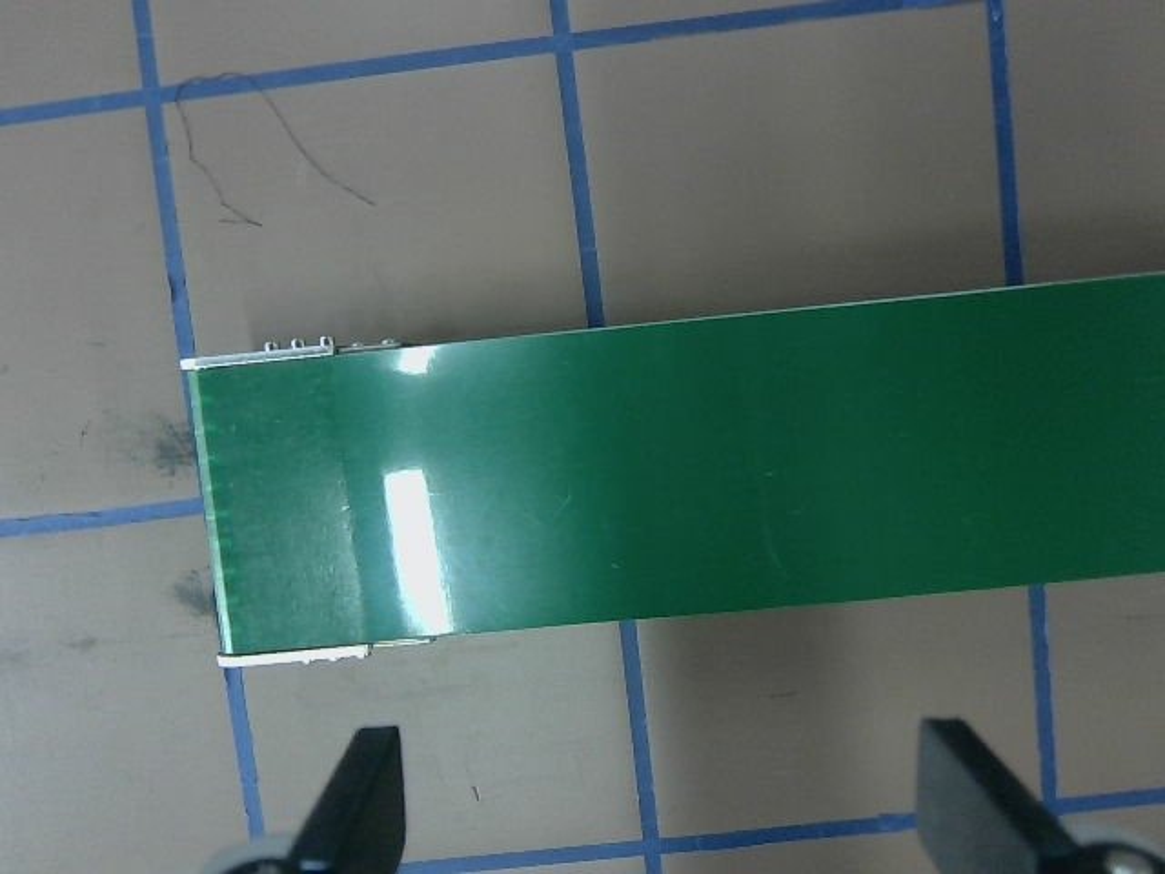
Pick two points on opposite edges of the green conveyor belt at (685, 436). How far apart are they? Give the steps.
True span ~ 15.1 cm
Opposite edges: (675, 323), (703, 613)
Apparent span = sqrt((703 - 675)**2 + (613 - 323)**2) = 291 px
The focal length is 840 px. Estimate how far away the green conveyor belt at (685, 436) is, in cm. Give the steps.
Depth = focal length * true span / apparent span = 840 * 15.1 / 291 = 43.6 cm
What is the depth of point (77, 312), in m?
0.499
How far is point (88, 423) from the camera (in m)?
0.503
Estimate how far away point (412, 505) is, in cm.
43.8
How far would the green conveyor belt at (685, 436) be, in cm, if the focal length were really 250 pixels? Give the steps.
Depth = focal length * true span / apparent span = 250 * 15.1 / 291 = 13.0 cm
